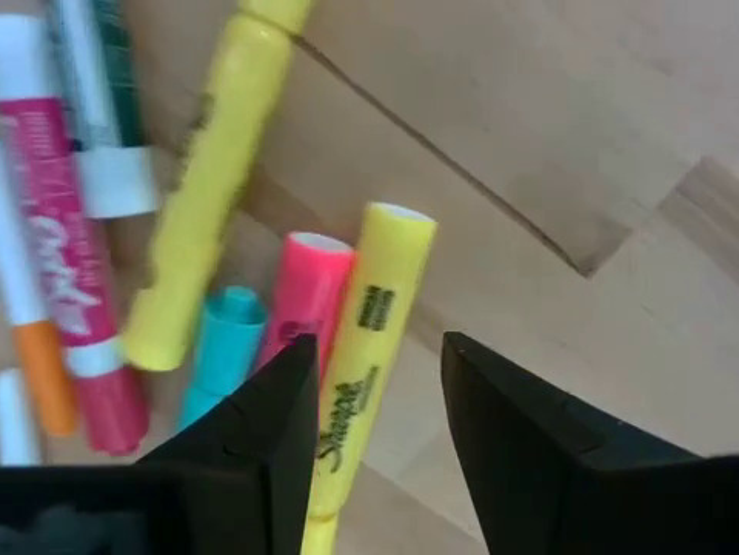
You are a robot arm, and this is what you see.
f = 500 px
jaw tip to the yellow marker at [382, 278] distance: 2.7 centimetres
